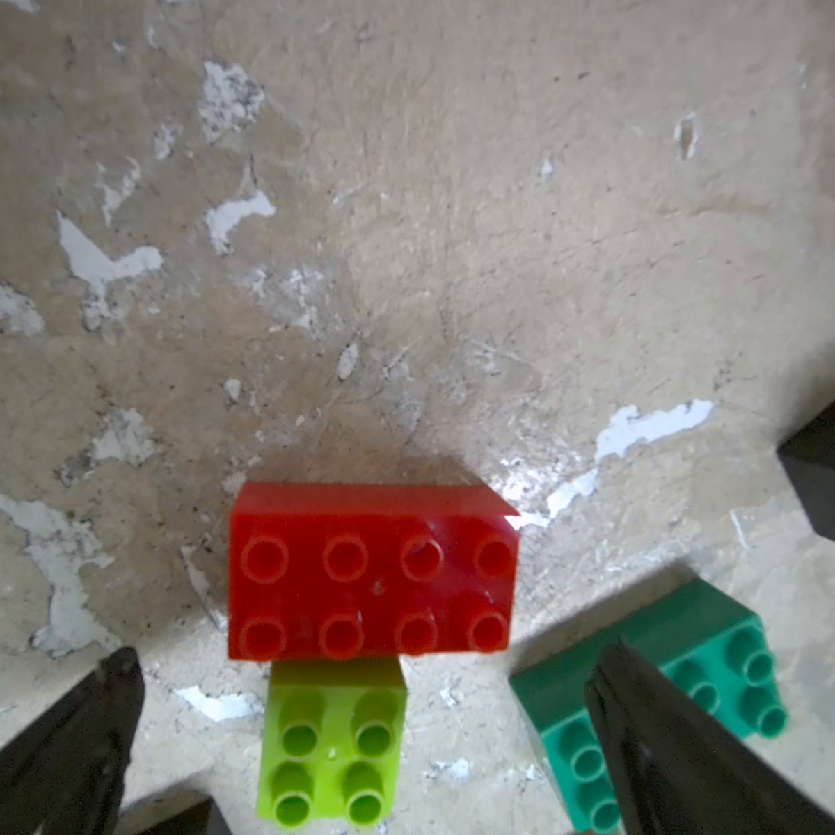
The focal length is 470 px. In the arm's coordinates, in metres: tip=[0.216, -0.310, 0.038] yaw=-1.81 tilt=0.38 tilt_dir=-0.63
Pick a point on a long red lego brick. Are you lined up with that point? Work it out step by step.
Long red lego brick: pixel (367, 569)
Where the gripper would land: (375, 657)
Error right in the picture ≈ -0.002 m
Error up in the picture ≈ 0.018 m
Picture right, in the arm's axes = (cos(yaw), sin(yaw)) = (cos(-1.81), sin(-1.81)) = (-0.237, -0.972)
Picture up, in the arm's axes = (-sin(yaw), cos(yaw)) = (0.972, -0.237)
Move = error right × picture right + error up × picture up = -0.002 × (-0.237, -0.972) + 0.018 × (0.972, -0.237) = (0.018, -0.002) m
Target = tip + move = (0.216, -0.310) + (0.018, -0.002) = (0.234, -0.312) m
Distance to move = √(0.018² + (-0.002)²) = 0.018 m
Lined up (within 0.02 m)? 0.018 < 0.02, so yes
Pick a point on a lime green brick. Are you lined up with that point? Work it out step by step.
Lime green brick: pixel (335, 703)
Where the gripper would land: (375, 657)
Error right in the picture ≈ -0.010 m
Error up in the picture ≈ -0.012 m
Picture right, in the arm's axes = (cos(yaw), sin(yaw)) = (cos(-1.81), sin(-1.81)) = (-0.237, -0.972)
Picture up, in the arm's axes = (-sin(yaw), cos(yaw)) = (0.972, -0.237)
Move = error right × picture right + error up × picture up = -0.010 × (-0.237, -0.972) + (-0.012) × (0.972, -0.237) = (-0.009, 0.013) m
Target = tip + move = (0.216, -0.310) + (-0.009, 0.013) = (0.207, -0.297) m
Distance to move = √((-0.009)² + 0.013²) = 0.016 m
Lined up (within 0.02 m)? 0.016 < 0.02, so yes
